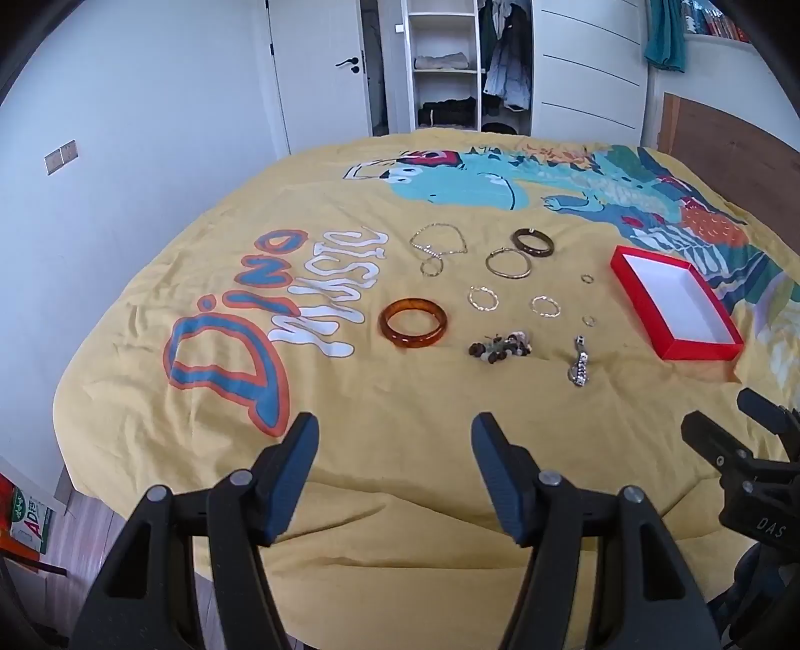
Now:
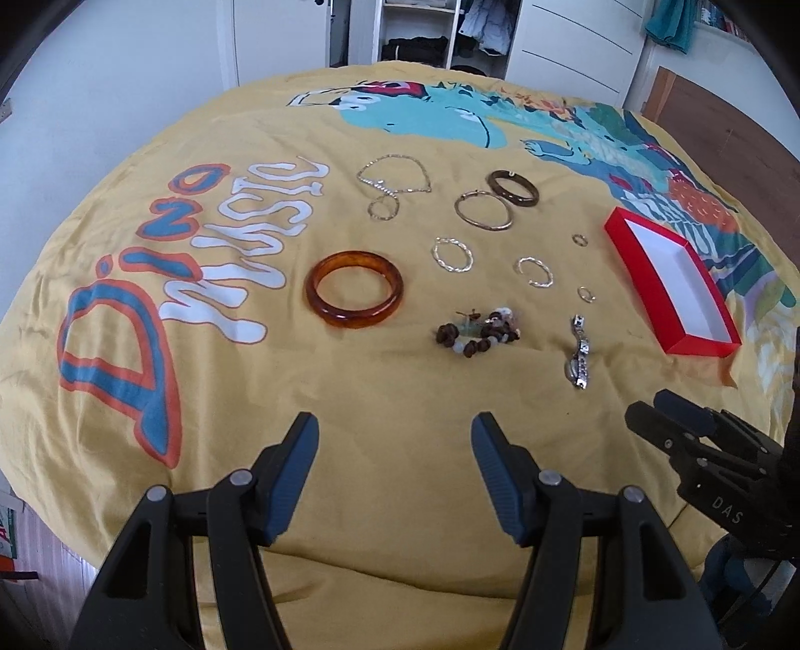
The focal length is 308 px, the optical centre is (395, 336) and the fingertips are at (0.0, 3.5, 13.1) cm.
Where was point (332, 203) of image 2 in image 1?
[393, 264]
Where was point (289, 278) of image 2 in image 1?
[367, 316]
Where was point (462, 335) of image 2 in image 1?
[488, 351]
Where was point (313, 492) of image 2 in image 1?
[384, 449]
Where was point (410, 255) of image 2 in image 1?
[452, 300]
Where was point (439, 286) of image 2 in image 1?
[473, 320]
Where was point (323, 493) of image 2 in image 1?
[391, 450]
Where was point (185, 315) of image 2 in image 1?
[291, 338]
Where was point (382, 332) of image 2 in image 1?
[433, 350]
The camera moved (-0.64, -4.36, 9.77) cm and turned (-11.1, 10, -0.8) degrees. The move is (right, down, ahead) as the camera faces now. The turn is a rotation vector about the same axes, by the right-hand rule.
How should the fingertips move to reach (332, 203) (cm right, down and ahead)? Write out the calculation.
In image 1: (393, 264)
Lens distortion: small
Without the rotation = (393, 264) rotated by (11.1, -10, 0.8) degrees = (338, 195)
Shift in y = 195 − 203 = -8 px, too small to triangulate
Depth ≈ 29.6 cm
Right of the camera ≈ -6.6 cm
Down from the camera ≈ -14.0 cm
Offset = (right, down, depth) − fingertips = (-6.6, -14.0, 29.6) − (0.0, 3.5, 13.1) = (-6.6, -17.5, 16.5) cm
Between the fingers? no
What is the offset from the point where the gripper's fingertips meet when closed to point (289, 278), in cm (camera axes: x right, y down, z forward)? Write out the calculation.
In image 1: (367, 316)
Lens distortion: too large to triangulate
Depth ≈ 23.2 cm
Right of the camera ≈ -8.5 cm
Down from the camera ≈ -4.7 cm
Offset = (right, down, depth) − fingertips = (-8.5, -4.7, 23.2) − (0.0, 3.5, 13.1) = (-8.5, -8.2, 10.1) cm
Between the fingers? no
